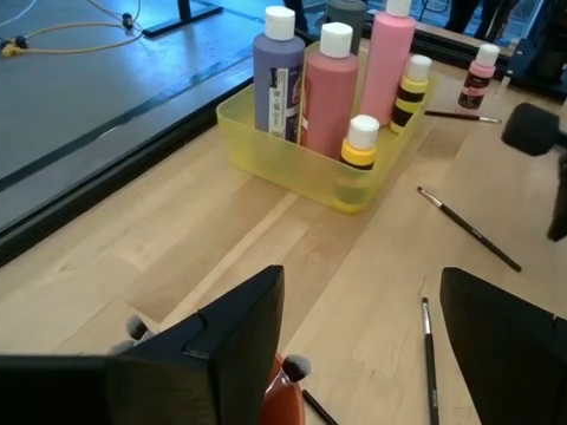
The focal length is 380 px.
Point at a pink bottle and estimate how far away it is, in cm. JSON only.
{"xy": [395, 24], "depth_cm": 43.7}
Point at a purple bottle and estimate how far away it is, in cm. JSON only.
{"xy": [279, 47], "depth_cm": 35.2}
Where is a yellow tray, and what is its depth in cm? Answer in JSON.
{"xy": [341, 187], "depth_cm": 37.6}
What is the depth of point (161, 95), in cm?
208.0
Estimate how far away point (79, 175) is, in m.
1.589
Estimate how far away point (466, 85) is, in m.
0.556
